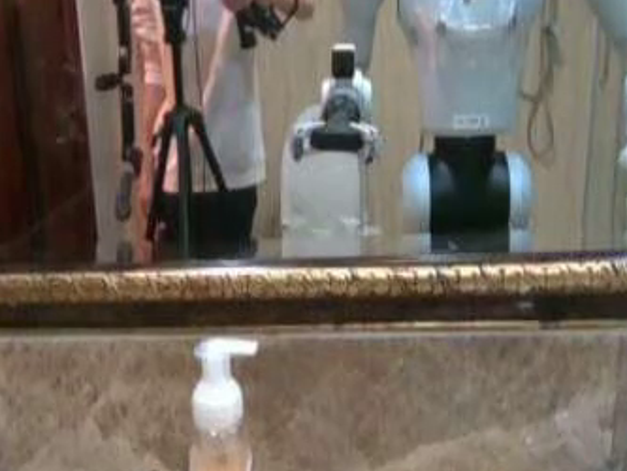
* **the spot at (191, 172) distance to camera (inches):** 64
* **spatial distance the spot at (272, 349) to the spot at (236, 89) (inches):** 44
* **estimated 3D distance, the spot at (89, 434) to the spot at (191, 172) (inches):** 42
* **camera range to the spot at (95, 210) (inches):** 77
* **camera proximity the spot at (89, 434) vs the spot at (236, 89):** spot at (89, 434)
* **depth to the spot at (272, 349) (inches):** 23
* **the spot at (560, 396) camera range (inches):** 23
* **Euclidean the spot at (59, 453)–the spot at (560, 396) (inches):** 19
